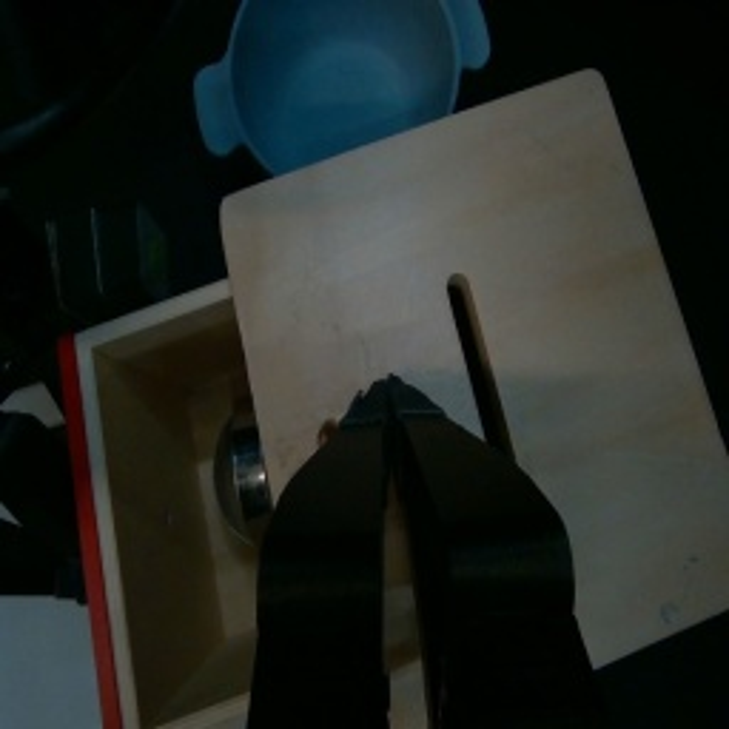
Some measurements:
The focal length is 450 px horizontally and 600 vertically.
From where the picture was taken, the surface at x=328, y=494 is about 8.5 centimetres away.
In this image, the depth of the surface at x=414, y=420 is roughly 11.7 centimetres.
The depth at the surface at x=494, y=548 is 7.1 centimetres.
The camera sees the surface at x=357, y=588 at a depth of 7.0 centimetres.
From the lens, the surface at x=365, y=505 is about 8.1 centimetres away.
